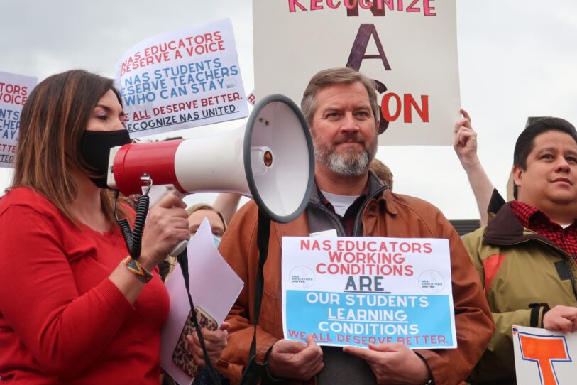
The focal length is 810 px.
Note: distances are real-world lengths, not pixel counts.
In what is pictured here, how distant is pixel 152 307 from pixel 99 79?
31.0 inches

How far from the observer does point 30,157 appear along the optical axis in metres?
2.61

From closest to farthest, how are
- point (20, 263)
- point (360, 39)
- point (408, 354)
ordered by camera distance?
point (20, 263) < point (408, 354) < point (360, 39)

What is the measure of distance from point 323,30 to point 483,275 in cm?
177

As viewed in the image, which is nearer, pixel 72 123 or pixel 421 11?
pixel 72 123

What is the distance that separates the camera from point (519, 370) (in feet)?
10.4

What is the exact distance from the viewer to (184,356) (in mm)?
2745

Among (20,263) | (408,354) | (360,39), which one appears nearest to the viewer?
(20,263)

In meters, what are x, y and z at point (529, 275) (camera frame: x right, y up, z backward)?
(1.07, -0.37, -3.57)

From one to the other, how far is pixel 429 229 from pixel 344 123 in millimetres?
587

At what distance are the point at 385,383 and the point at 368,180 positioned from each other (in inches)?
36.4

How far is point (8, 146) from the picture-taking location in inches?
206

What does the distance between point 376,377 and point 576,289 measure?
1135 mm

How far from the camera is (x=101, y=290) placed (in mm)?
2320

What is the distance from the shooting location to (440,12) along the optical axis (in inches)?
185

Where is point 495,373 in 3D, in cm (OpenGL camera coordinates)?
(89, -78, -347)

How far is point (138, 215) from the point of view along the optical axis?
237 centimetres

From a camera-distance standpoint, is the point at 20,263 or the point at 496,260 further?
the point at 496,260

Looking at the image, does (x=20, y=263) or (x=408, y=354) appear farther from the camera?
(x=408, y=354)

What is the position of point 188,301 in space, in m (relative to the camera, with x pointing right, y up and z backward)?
(-0.34, -0.37, -2.76)

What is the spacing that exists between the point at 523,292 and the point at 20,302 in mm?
2166

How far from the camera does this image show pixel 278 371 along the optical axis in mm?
2910

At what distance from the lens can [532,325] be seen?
3320mm
